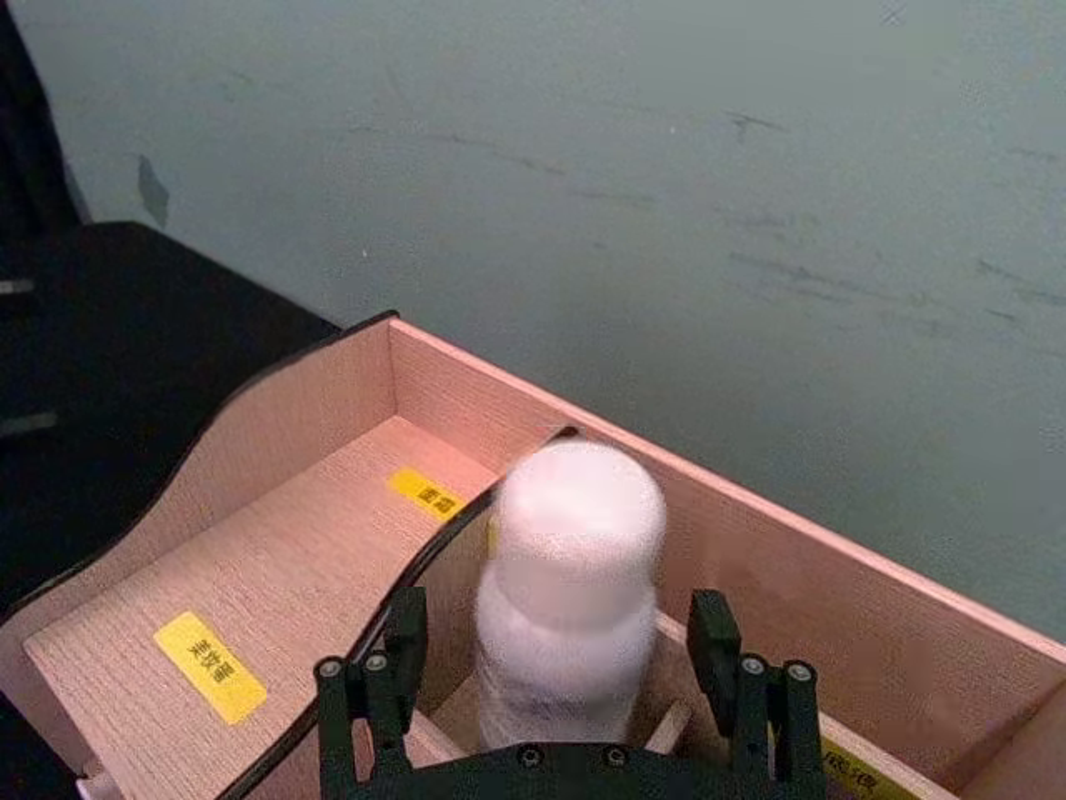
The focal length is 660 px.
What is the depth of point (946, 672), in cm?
19.4
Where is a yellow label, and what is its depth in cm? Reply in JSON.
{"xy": [187, 640], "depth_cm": 22.5}
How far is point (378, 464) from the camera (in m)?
0.30
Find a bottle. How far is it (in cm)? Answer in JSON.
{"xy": [563, 615], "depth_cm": 13.8}
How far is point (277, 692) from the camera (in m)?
0.21
